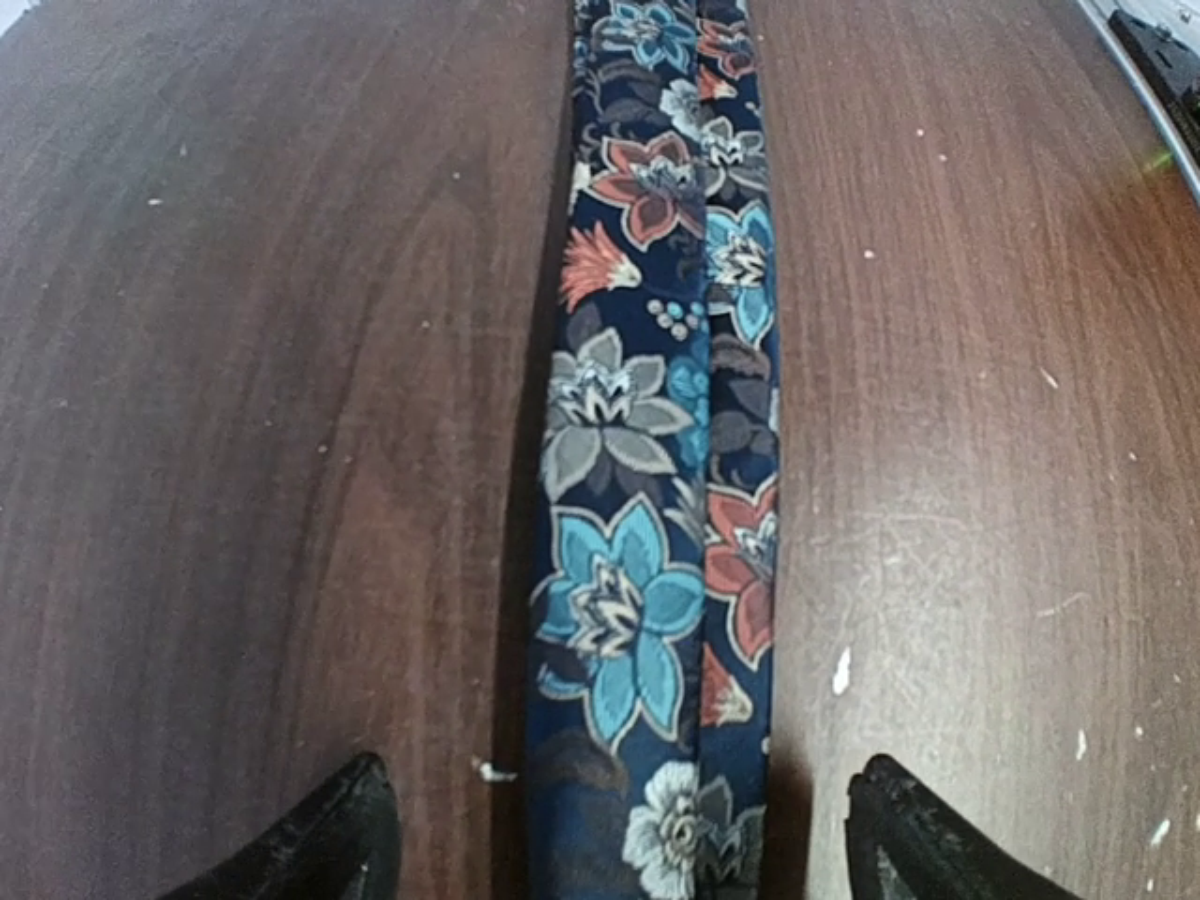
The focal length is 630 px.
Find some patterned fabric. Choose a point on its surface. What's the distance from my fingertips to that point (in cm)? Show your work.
Where the fingertips would meet: pixel (622, 796), depth ≈ 9.3 cm
Patterned fabric: pixel (660, 450), depth ≈ 11.1 cm
Forward = object depth - fingertip depth = 11.1 - 9.3 = 1.8 cm
Right of the fingertips ≈ 0.7 cm
Down from the fingertips ≈ -5.6 cm
Total distance = √(forward² + right² + down²) = √(1.8² + 0.7² + (-5.6)²) = 5.9 cm
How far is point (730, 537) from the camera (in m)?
0.12
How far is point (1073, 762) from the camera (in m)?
0.10
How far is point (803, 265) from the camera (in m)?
0.14
